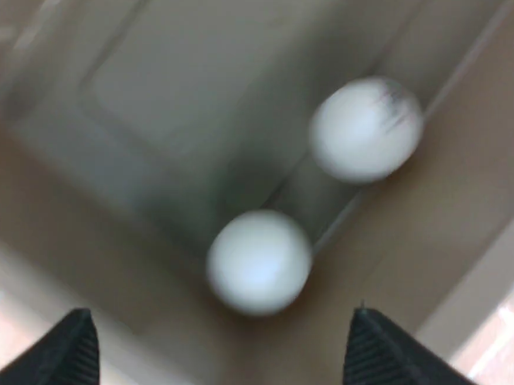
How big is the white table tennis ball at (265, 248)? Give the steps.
Actual size ≈ 4.5 cm
Edges: (235, 309), (283, 215)
Size in the image = √((283 − 235)² + (309 − 215)²) = 106 px
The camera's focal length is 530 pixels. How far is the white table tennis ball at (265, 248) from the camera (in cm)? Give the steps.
Distance = focal length × actual size / size in the image = 530 × 4.5 / 106 = 22.5 cm
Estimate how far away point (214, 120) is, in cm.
24.1
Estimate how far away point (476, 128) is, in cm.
20.5
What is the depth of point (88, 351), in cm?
10.9
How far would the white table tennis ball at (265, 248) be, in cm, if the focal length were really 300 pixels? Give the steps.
Distance = focal length × actual size / size in the image = 300 × 4.5 / 106 = 12.7 cm
